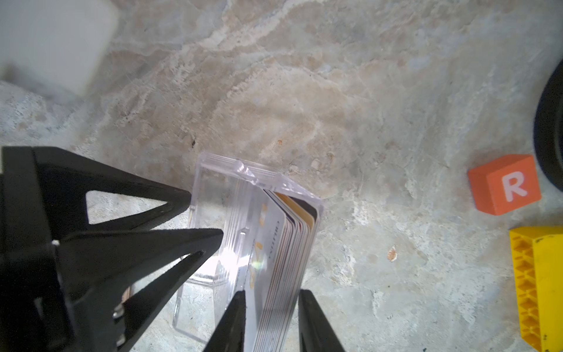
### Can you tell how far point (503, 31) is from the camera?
13 centimeters

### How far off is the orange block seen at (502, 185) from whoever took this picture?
13 centimeters

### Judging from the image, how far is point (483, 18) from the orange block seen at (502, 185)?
10 centimeters

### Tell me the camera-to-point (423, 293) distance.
17 centimeters

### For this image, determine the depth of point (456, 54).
13 centimeters

